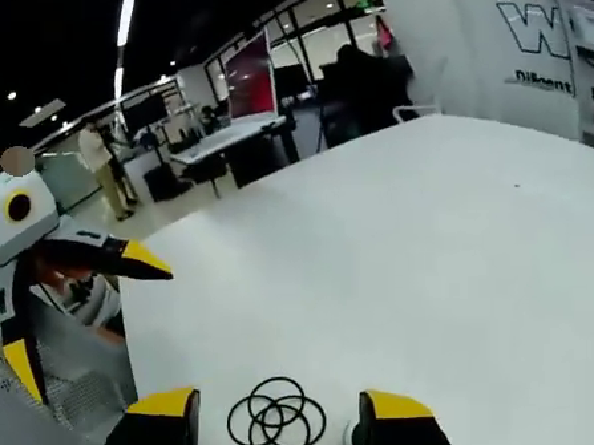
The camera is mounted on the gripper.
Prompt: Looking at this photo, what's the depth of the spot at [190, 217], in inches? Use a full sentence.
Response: Looking through the camera, the spot at [190, 217] is about 20.5 in away.

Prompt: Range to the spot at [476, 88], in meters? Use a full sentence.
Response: The spot at [476, 88] appears at a camera distance of 1.378 m.

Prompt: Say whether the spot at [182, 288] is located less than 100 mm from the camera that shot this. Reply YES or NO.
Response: NO

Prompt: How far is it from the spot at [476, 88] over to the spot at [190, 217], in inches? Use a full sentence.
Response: The spot at [476, 88] and the spot at [190, 217] are 71.4 in apart.

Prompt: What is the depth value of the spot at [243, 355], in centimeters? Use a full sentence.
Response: The spot at [243, 355] is at a depth of 22.0 cm.

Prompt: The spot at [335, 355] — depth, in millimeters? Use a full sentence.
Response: From the lens, the spot at [335, 355] is about 202 mm away.

